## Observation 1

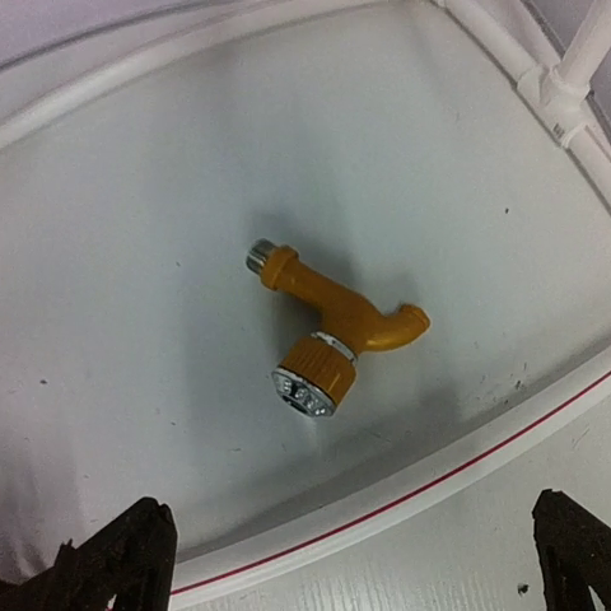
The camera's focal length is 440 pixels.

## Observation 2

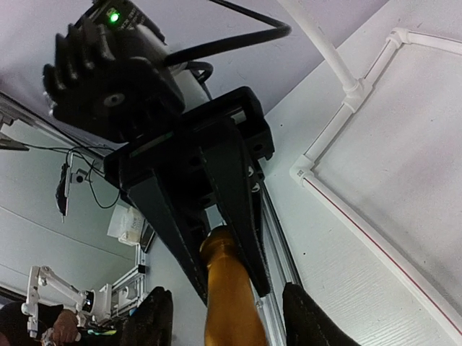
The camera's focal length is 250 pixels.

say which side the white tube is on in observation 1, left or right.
Right
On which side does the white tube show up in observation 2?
Right
